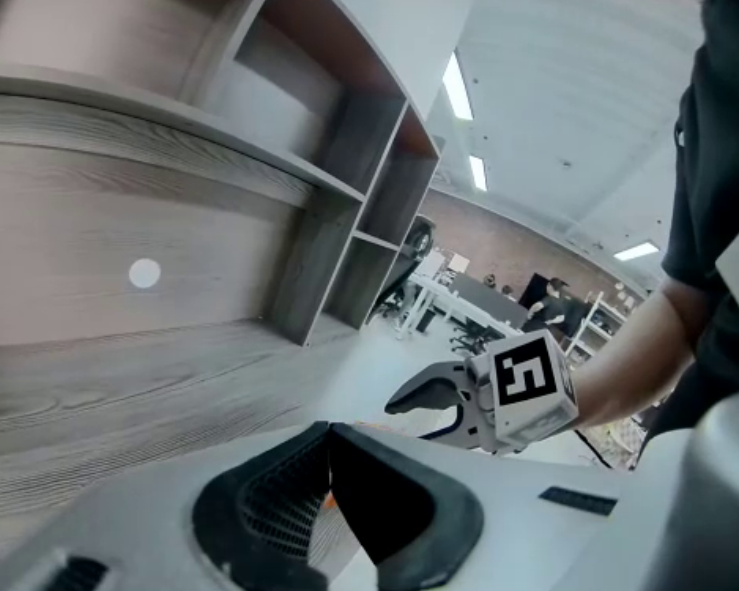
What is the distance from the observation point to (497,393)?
0.198 metres

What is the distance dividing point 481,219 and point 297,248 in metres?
5.153

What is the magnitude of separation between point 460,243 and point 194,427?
535.5cm

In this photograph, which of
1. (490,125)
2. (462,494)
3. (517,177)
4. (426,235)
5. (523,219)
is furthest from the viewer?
(523,219)

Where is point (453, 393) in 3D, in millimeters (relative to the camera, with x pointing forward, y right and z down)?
(265, 100, 112)

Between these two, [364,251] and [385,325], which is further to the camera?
[385,325]

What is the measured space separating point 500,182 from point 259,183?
4896 mm

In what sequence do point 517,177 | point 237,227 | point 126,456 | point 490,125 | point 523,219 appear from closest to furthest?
point 126,456
point 237,227
point 490,125
point 517,177
point 523,219

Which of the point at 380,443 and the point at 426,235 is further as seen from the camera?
the point at 426,235

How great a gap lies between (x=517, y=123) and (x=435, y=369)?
3.413 metres

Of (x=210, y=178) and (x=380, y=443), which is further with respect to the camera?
(x=210, y=178)

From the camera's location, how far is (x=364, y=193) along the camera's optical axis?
1.410ft

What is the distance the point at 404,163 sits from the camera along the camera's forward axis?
2.131 feet

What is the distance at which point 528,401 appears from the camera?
172mm

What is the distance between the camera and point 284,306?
21.07 inches

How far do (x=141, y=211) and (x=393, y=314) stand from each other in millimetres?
3389

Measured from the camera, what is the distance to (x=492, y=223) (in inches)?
185.53

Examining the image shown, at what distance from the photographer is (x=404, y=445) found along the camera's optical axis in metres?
0.085

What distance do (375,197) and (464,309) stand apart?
210.4 centimetres

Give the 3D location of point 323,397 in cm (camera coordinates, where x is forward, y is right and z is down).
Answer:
(39.6, -7.7, 18.3)

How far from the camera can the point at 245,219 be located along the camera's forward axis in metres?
0.385

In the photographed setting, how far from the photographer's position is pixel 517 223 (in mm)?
4533

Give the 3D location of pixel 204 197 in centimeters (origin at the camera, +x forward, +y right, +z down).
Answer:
(30.3, -25.1, -15.8)
